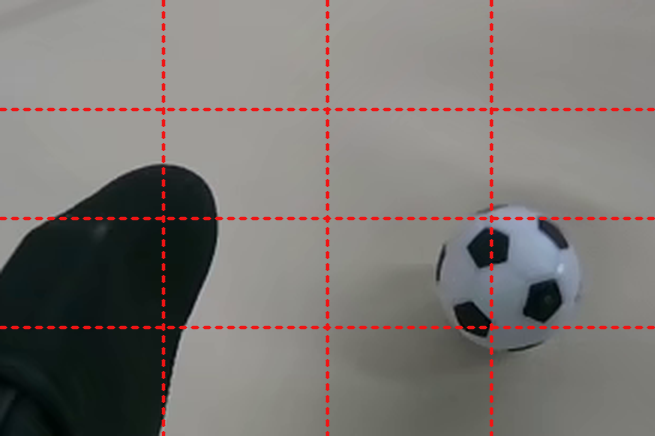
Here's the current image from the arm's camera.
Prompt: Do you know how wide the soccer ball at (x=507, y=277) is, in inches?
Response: ~0.9 inches

